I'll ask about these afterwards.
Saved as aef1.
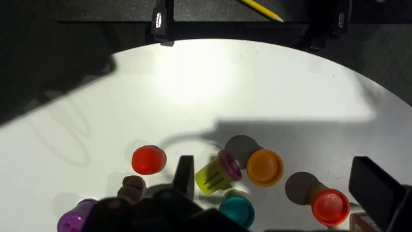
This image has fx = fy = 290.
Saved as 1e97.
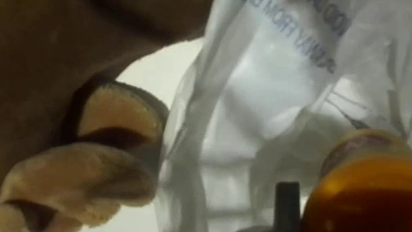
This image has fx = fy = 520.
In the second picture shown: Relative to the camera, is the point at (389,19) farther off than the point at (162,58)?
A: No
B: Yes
A
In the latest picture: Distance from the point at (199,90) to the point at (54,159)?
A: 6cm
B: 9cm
A
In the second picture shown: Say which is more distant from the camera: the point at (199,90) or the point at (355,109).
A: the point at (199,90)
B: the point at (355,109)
B
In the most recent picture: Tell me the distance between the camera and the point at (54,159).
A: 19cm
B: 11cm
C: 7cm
A
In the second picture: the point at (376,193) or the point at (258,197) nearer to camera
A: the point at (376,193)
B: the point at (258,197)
A
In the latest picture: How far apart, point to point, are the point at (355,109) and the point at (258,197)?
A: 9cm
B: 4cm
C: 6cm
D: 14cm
C
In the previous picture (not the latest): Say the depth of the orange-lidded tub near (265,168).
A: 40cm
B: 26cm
A
